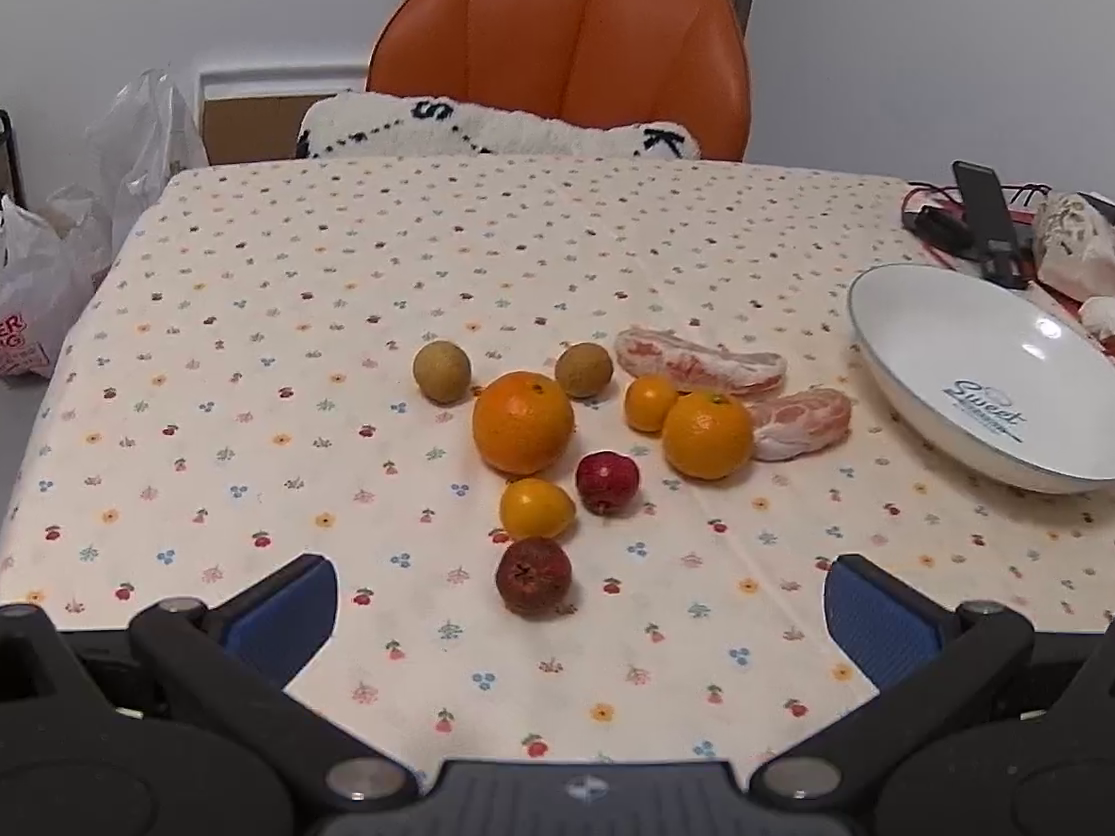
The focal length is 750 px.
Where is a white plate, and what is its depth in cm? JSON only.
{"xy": [1017, 395], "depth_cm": 41.3}
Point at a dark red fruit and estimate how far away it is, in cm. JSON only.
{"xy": [533, 571], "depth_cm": 24.3}
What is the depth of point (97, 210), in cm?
135.7
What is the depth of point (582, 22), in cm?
89.4
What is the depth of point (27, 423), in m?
1.226
